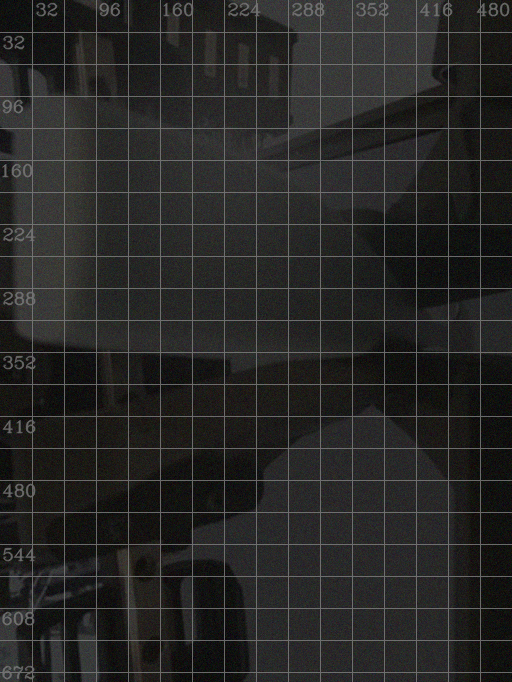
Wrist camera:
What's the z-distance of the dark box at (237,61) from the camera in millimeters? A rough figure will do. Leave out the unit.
608
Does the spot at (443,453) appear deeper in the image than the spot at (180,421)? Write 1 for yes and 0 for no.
0
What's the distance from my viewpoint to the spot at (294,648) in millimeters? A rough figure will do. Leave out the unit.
362
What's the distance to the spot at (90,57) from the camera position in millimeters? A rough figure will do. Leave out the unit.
137
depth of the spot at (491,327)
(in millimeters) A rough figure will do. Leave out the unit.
234
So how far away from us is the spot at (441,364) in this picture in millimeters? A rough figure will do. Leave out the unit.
63
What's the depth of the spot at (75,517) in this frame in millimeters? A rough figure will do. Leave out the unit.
98
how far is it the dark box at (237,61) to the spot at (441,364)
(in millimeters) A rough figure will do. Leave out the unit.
637
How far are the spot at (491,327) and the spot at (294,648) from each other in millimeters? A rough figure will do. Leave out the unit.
285
